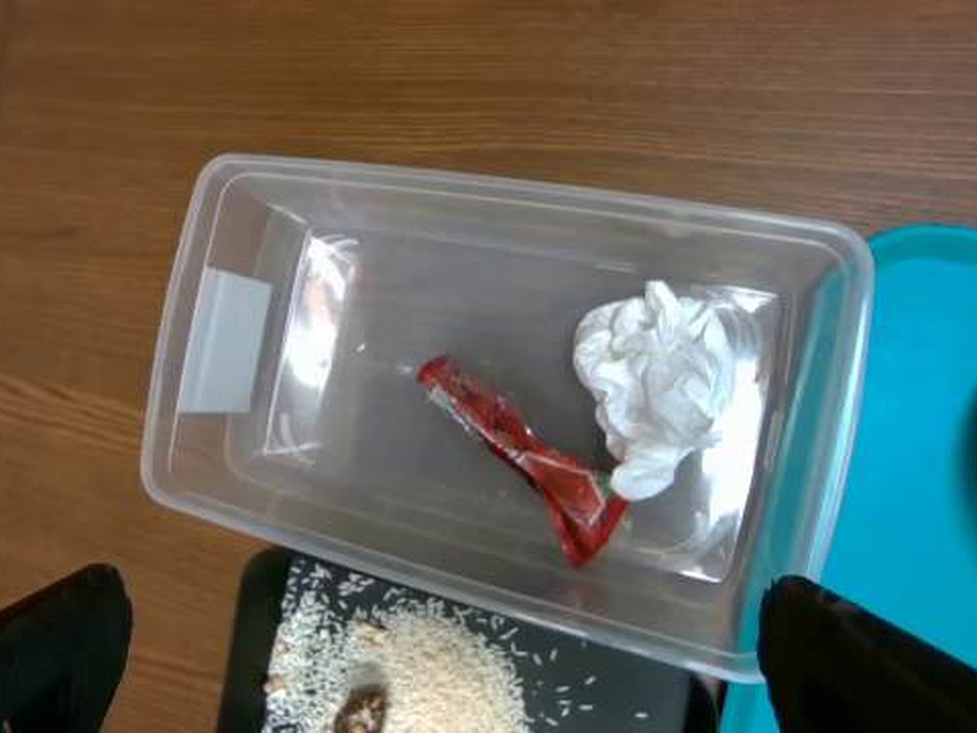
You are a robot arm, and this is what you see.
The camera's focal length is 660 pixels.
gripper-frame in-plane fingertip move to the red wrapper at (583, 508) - 7.2 cm to the right, 15.0 cm down
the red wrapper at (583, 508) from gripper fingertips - 27.0 cm
